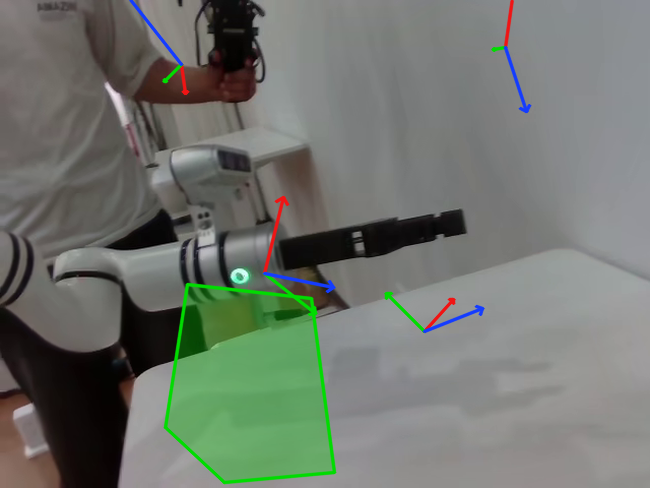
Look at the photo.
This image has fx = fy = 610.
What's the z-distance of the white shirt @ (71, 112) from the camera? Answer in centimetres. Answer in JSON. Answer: {"answer_cm": 103.0}
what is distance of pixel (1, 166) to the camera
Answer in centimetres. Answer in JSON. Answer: {"answer_cm": 98.2}
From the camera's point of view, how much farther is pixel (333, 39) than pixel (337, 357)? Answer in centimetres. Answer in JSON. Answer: {"answer_cm": 80.2}
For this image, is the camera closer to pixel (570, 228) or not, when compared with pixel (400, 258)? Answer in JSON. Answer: {"answer": true}
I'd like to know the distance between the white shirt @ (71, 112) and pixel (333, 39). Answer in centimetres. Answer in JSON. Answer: {"answer_cm": 73.0}
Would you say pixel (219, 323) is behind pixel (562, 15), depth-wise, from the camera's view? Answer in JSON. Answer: {"answer": true}
